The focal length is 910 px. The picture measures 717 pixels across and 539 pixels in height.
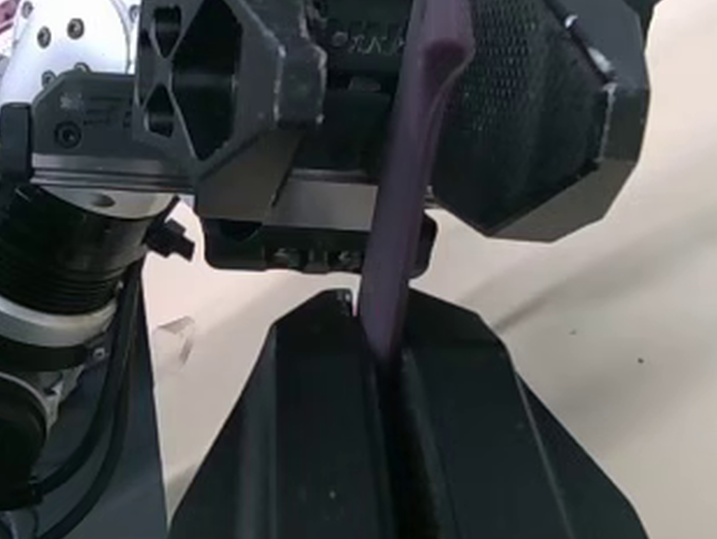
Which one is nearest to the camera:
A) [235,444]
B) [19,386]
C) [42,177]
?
[235,444]

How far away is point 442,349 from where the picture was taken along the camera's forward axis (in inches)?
3.13

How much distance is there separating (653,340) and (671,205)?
0.060m

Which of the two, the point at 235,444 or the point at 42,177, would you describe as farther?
the point at 42,177

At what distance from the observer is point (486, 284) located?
13.55 inches

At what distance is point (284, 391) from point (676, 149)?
0.304 m

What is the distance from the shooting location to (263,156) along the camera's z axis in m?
0.083

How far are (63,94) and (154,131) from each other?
4.3cm

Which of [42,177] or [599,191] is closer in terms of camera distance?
[599,191]

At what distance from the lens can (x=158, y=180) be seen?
14.4 cm

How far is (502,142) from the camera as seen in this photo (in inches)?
3.80

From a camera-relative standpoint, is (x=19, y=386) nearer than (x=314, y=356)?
No

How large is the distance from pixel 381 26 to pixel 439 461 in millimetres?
87

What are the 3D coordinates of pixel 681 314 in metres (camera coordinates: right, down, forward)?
(0.098, 0.014, 0.290)

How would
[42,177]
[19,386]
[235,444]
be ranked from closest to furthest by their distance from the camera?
[235,444] < [42,177] < [19,386]

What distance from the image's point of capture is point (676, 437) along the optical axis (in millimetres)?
261

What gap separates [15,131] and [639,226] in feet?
0.783

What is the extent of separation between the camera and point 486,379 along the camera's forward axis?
0.076m

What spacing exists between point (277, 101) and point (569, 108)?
0.088 feet

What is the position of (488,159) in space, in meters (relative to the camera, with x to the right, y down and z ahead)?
(0.014, -0.012, 0.099)

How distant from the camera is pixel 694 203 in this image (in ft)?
1.052

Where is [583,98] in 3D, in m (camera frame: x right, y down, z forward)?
(0.020, -0.015, 0.081)

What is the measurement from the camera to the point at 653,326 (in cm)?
29.2
